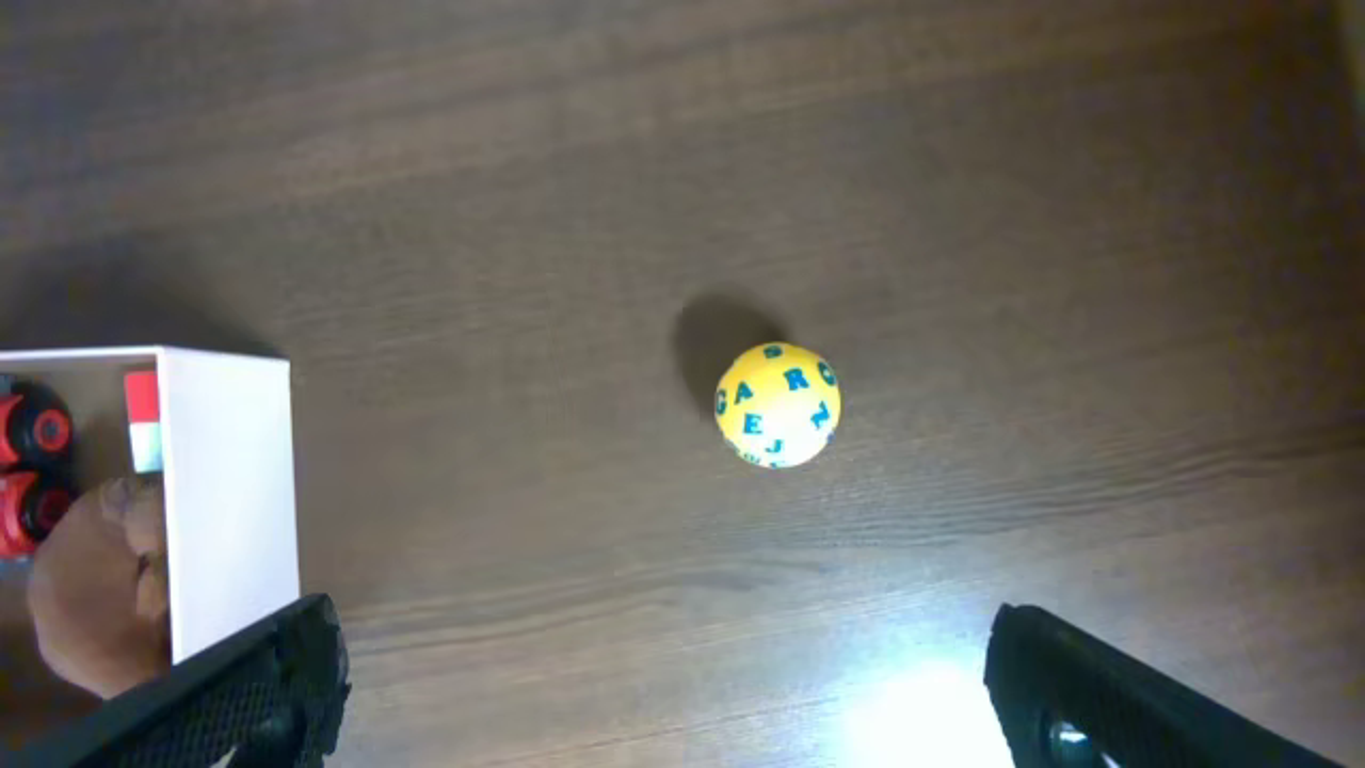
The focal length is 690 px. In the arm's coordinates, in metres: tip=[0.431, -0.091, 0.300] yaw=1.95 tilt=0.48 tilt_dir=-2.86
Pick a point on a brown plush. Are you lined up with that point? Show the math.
Brown plush: pixel (97, 585)
Going straight down, the gripper lands at: (651, 470)
Error right in the image ≈ -0.260 m
Error up in the image ≈ -0.051 m
Image right, in the arm's axes = (cos(yaw), sin(yaw)) = (cos(1.95), sin(1.95)) = (-0.370, 0.929)
Image up, in the arm's axes = (-sin(yaw), cos(yaw)) = (-0.929, -0.370)
Move = error right × image right + error up × image up = -0.260 × (-0.370, 0.929) + (-0.051) × (-0.929, -0.370) = (0.144, -0.223) m
Goal = tip + move = (0.431, -0.091) + (0.144, -0.223) = (0.575, -0.314) m
Distance to move = √(0.144² + (-0.223)²) = 0.265 m
Lined up (within 0.02 m)? 0.265 ≥ 0.02, so no
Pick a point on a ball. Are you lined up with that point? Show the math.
Ball: pixel (779, 404)
Going straight down, the gripper lands at: (651, 470)
Error right in the image ≈ 0.062 m
Error up in the image ≈ 0.037 m
Image right, in the arm's axes = (cos(yaw), sin(yaw)) = (cos(1.95), sin(1.95)) = (-0.370, 0.929)
Image up, in the arm's axes = (-sin(yaw), cos(yaw)) = (-0.929, -0.370)
Move = error right × image right + error up × image up = 0.062 × (-0.370, 0.929) + 0.037 × (-0.929, -0.370) = (-0.057, 0.044) m
Goal = tip + move = (0.431, -0.091) + (-0.057, 0.044) = (0.374, -0.047) m
Distance to move = √((-0.057)² + 0.044²) = 0.072 m
Lined up (within 0.02 m)? 0.072 ≥ 0.02, so no
